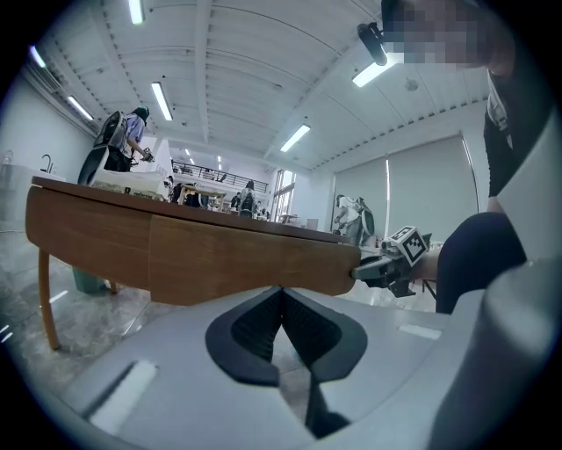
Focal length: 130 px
> What's the camera depth reading for point (391, 168), in meters? A rough figure will do. Leave out the unit.
2.4
> How far from point (323, 220) is point (262, 176), in meters? A rough figure will do. Leave out the unit.
3.7
> Figure out the depth difference between point (325, 150) and the closer point (392, 257)
[meters] A rough figure will do. Leave out the unit.
3.3
> What depth does the camera see point (262, 176) at, in meters? A rough figure will do. Leave out the unit.
6.1
> Which one's nearer, point (323, 220) or point (260, 183)?
point (323, 220)
